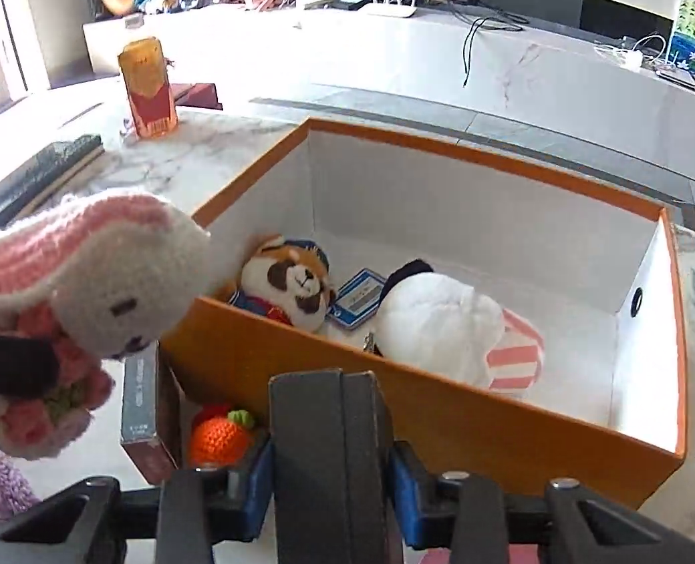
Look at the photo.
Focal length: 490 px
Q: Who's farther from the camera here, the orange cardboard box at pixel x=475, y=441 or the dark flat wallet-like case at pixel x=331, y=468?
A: the orange cardboard box
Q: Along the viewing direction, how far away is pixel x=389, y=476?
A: 4.6 inches
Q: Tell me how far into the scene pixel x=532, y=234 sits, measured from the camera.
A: 14.9 inches
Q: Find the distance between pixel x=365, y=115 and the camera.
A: 66.1 inches
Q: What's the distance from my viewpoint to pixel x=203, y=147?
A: 24.7 inches
